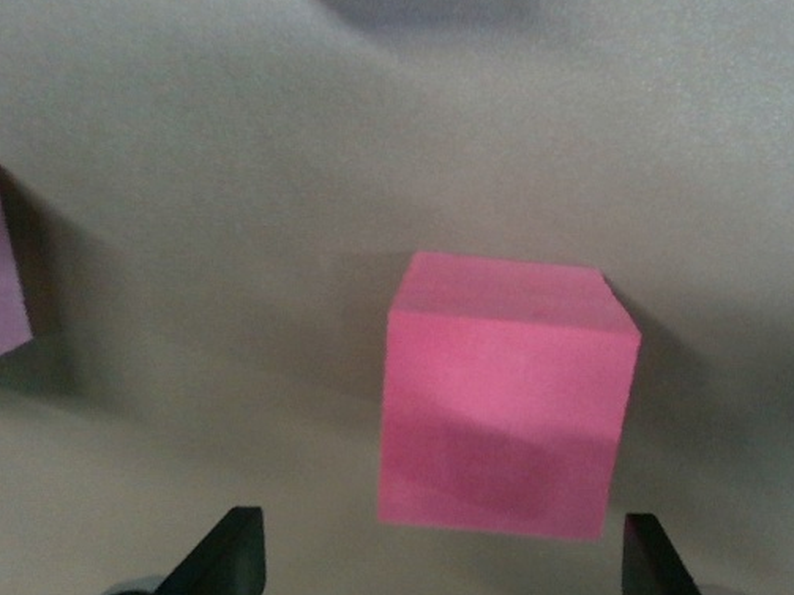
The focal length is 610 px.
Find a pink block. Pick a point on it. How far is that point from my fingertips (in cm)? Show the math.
Where the fingertips would meet: pixel (444, 544), depth: about 16.4 cm
Pink block: pixel (512, 354), depth: about 14.2 cm
Forward = object depth - fingertip depth = 14.2 - 16.4 = -2.2 cm
Right of the fingertips: about 1.7 cm
Down from the fingertips: about -5.3 cm
Straight-line distance = sqrt(forward^2 + right^2 + down^2) = sqrt((-2.2)^2 + 1.7^2 + (-5.3)^2) = 6.0 cm
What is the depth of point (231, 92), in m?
0.18
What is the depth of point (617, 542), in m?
0.23
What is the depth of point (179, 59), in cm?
18.0
